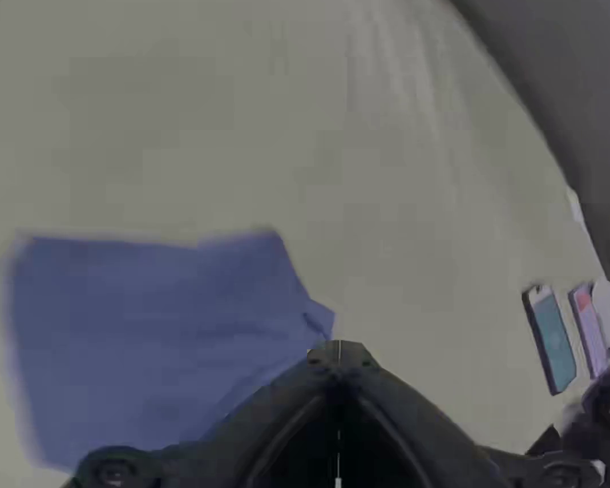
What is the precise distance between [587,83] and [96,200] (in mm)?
854

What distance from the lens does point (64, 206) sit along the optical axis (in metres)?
0.228

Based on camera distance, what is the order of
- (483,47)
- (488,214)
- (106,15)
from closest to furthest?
(106,15)
(488,214)
(483,47)

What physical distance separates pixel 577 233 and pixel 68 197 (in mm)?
812

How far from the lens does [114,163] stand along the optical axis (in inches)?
10.07

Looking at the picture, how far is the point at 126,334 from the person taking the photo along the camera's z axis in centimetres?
21.5

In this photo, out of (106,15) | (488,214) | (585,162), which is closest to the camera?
(106,15)

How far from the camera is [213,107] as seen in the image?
0.312m

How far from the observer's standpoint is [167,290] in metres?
0.237

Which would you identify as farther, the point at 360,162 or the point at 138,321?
the point at 360,162

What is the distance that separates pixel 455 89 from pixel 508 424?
562 millimetres

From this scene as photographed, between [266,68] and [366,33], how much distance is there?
0.242m

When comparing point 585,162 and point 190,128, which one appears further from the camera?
point 585,162

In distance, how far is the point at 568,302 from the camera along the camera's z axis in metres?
0.416

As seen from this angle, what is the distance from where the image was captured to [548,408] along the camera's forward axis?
331mm

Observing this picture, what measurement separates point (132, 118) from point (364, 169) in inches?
10.06

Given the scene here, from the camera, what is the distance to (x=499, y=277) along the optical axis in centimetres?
38.0

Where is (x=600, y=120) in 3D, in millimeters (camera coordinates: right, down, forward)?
(611, -242, 448)

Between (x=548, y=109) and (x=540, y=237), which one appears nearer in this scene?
(x=540, y=237)

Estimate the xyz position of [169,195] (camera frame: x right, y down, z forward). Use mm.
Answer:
(-119, -40, 268)

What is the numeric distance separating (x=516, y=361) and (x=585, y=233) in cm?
41.7

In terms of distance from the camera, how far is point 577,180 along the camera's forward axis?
530 mm

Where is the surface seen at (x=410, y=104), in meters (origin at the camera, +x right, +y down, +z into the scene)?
(0.158, -0.210, 0.441)
